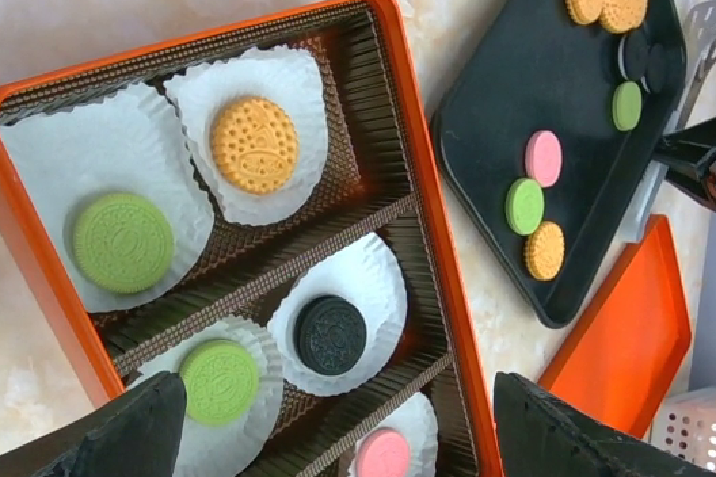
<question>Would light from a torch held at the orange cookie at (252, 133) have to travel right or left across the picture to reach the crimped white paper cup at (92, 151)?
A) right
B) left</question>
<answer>B</answer>
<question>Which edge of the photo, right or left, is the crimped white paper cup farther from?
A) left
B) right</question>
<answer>B</answer>
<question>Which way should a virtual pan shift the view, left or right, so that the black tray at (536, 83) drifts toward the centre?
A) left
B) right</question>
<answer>B</answer>
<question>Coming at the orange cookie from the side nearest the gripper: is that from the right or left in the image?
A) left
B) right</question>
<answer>B</answer>
